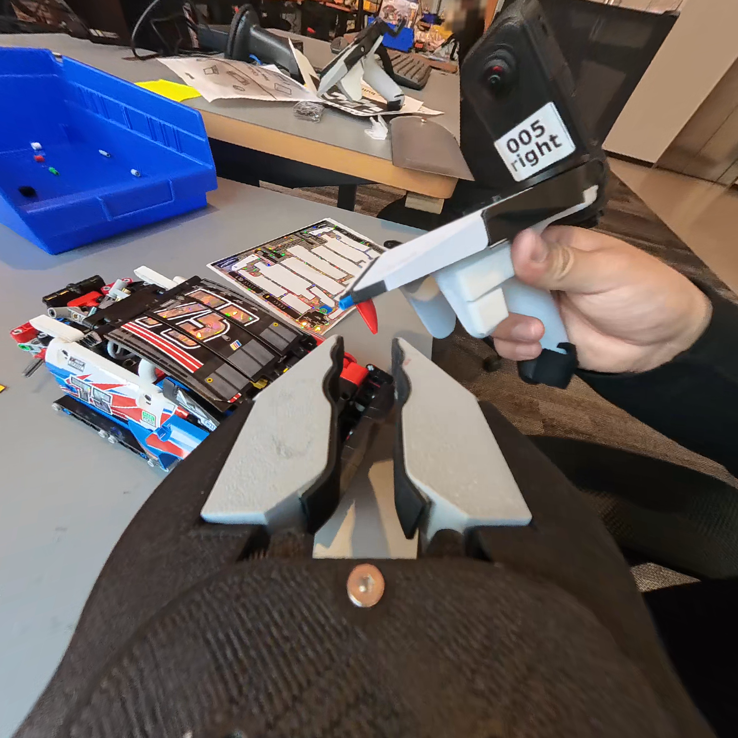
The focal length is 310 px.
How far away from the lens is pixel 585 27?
0.84 meters

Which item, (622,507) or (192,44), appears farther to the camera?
(192,44)

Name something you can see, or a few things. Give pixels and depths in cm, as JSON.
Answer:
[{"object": "grey table", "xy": [60, 519], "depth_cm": 17.3}, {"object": "blue bin", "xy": [100, 160], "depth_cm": 45.0}, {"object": "partly built race car", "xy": [160, 359], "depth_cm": 16.8}, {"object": "holographic sticker sheet", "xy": [303, 271], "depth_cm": 35.8}]

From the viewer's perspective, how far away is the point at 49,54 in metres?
0.41

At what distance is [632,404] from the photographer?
218 millimetres

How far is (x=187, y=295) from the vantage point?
0.20m

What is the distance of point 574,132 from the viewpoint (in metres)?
0.17

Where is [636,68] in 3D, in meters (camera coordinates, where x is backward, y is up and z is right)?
(-0.834, 0.809, 0.721)

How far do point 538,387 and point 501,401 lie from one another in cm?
21.6

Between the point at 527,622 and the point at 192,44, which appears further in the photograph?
the point at 192,44

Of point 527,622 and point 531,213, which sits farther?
point 531,213

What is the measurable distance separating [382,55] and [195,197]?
18.86 inches

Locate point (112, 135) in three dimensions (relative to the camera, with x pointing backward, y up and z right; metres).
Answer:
(-0.437, 0.329, -0.362)

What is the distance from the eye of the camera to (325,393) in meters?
0.10

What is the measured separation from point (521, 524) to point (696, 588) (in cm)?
27.1

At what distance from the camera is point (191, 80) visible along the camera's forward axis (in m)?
0.45

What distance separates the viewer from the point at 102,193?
301mm

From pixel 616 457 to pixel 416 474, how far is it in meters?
0.31
